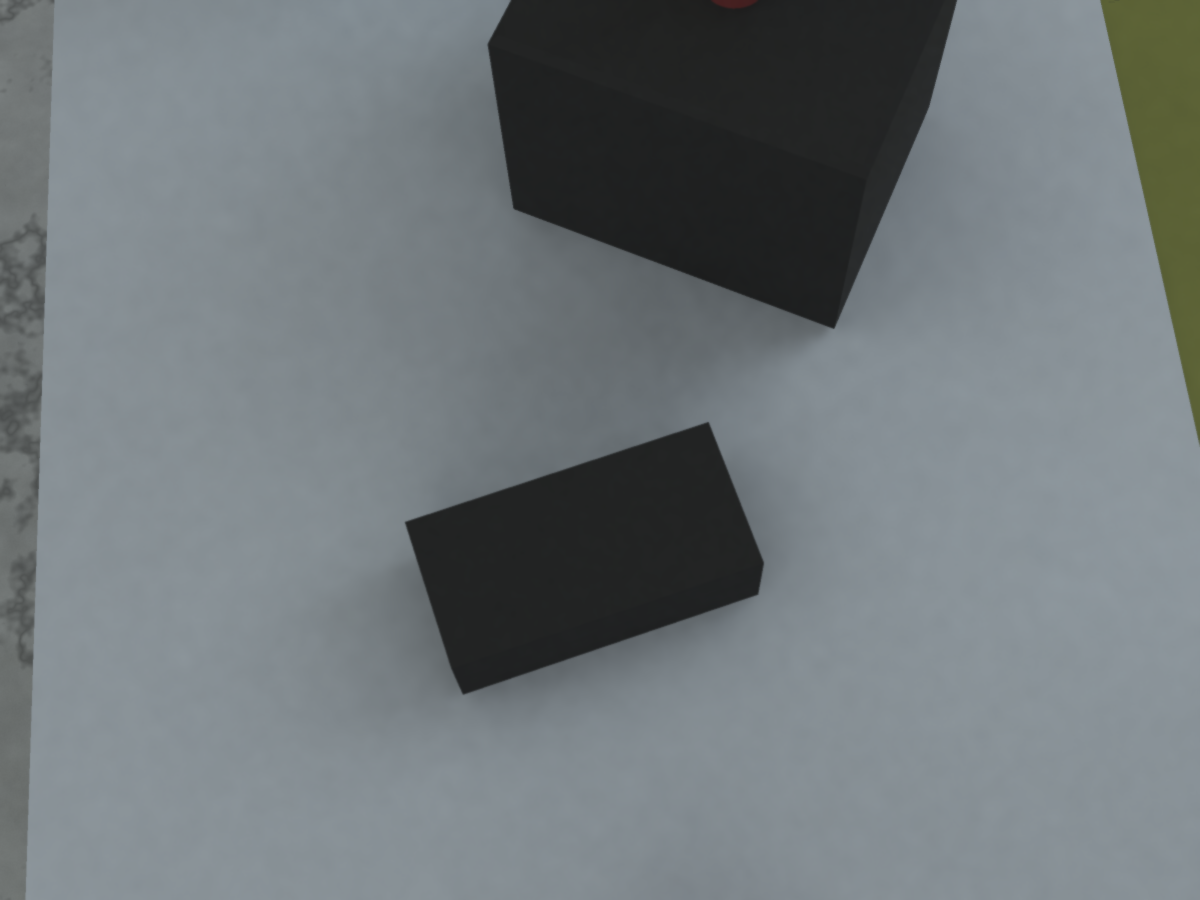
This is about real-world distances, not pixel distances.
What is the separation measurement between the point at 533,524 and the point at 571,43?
113 millimetres

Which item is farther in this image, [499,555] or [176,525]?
[176,525]

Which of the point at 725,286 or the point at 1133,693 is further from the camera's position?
the point at 725,286

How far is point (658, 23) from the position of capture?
408 mm

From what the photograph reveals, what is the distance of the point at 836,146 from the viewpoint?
1.294ft

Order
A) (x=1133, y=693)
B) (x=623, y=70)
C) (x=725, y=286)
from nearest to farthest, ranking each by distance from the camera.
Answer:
(x=623, y=70) → (x=1133, y=693) → (x=725, y=286)

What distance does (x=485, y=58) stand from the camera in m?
0.50

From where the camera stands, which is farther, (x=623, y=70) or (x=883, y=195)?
(x=883, y=195)

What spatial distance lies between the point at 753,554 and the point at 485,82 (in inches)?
6.55

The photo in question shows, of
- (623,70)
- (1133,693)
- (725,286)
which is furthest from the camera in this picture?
(725,286)

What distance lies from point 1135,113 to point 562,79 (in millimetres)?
178

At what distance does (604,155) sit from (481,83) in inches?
3.17

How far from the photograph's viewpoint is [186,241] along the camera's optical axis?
48.4cm

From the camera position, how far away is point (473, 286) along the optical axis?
0.48 m

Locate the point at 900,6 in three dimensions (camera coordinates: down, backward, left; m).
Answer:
(-0.102, -0.407, -0.069)

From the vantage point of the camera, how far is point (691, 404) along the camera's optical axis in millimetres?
462

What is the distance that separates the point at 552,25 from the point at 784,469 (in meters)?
0.13

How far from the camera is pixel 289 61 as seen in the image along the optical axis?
504 millimetres

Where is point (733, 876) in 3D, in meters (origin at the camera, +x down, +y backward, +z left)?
(0.101, -0.418, -0.032)

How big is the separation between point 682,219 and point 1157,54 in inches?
6.12

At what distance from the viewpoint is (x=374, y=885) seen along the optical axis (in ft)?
1.38

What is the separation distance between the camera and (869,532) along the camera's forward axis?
44.8 centimetres

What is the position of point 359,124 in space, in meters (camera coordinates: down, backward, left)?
(-0.091, -0.496, 0.067)
